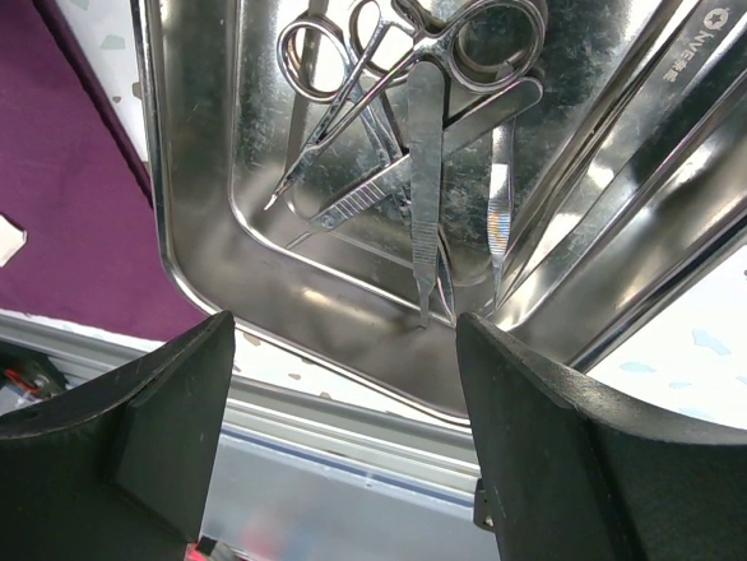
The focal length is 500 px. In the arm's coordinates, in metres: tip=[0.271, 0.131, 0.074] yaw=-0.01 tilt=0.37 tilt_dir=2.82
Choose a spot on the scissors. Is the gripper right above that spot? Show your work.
Scissors: pixel (399, 13)
Going straight down, the gripper lands at: (401, 205)
Offset right in the image ≈ -0.005 m
Offset up in the image ≈ 0.069 m
Image right, in the arm's axes = (cos(yaw), sin(yaw)) = (cos(-0.01), sin(-0.01)) = (1.000, -0.010)
Image up, in the arm's axes = (-sin(yaw), cos(yaw)) = (0.010, 1.000)
Move = offset right × image right + offset up × image up = -0.005 × (1.000, -0.010) + 0.069 × (0.010, 1.000) = (-0.004, 0.069) m
New position = tip + move = (0.271, 0.131) + (-0.004, 0.069) = (0.267, 0.200) m
Length of the move = √((-0.004)² + 0.069²) = 0.069 m
Lined up (within 0.02 m)? 0.069 ≥ 0.02, so no
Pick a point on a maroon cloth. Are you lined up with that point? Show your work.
Maroon cloth: pixel (23, 147)
Going straight down, the gripper lands at: (401, 205)
Offset right in the image ≈ -0.202 m
Offset up in the image ≈ -0.018 m (measured in the arm's xy plane; from this camera angle, the point appears above the landing spot)
Image right, in the arm's axes = (cos(yaw), sin(yaw)) = (cos(-0.01), sin(-0.01)) = (1.000, -0.010)
Image up, in the arm's axes = (-sin(yaw), cos(yaw)) = (0.010, 1.000)
Move = offset right × image right + offset up × image up = -0.202 × (1.000, -0.010) + (-0.018) × (0.010, 1.000) = (-0.202, -0.016) m
New position = tip + move = (0.271, 0.131) + (-0.202, -0.016) = (0.069, 0.115) m
Length of the move = √((-0.202)² + (-0.016)²) = 0.203 m
Lined up (within 0.02 m)? 0.203 ≥ 0.02, so no
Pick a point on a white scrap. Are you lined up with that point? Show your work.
White scrap: pixel (3, 239)
Going straight down, the gripper lands at: (401, 205)
Offset right in the image ≈ -0.273 m
Offset up in the image ≈ -0.105 m
Image right, in the arm's axes = (cos(yaw), sin(yaw)) = (cos(-0.01), sin(-0.01)) = (1.000, -0.010)
Image up, in the arm's axes = (-sin(yaw), cos(yaw)) = (0.010, 1.000)
Move = offset right × image right + offset up × image up = -0.273 × (1.000, -0.010) + (-0.105) × (0.010, 1.000) = (-0.274, -0.102) m
New position = tip + move = (0.271, 0.131) + (-0.274, -0.102) = (-0.003, 0.029) m
Length of the move = √((-0.274)² + (-0.102)²) = 0.292 m
Lined up (within 0.02 m)? 0.292 ≥ 0.02, so no
